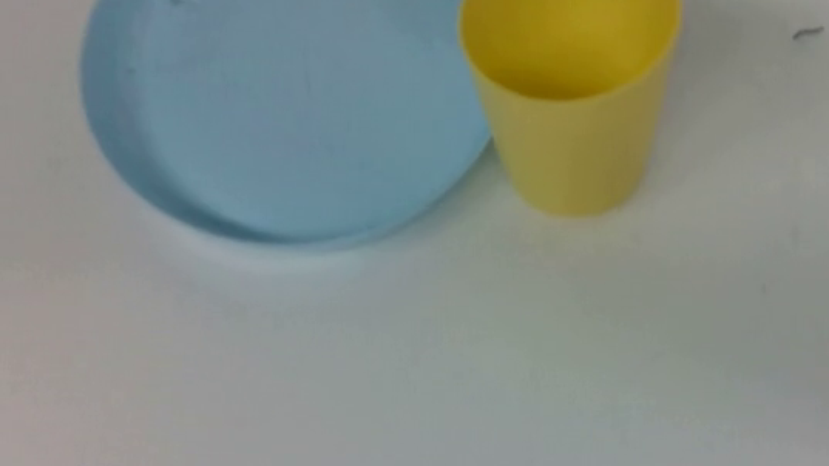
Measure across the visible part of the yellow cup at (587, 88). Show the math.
True size ≈ 6.9 cm
Endpoints: (477, 88), (666, 88)
Apparent size = 666 - 477 = 189 px
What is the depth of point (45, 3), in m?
0.480
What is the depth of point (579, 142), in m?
0.344
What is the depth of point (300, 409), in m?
0.372
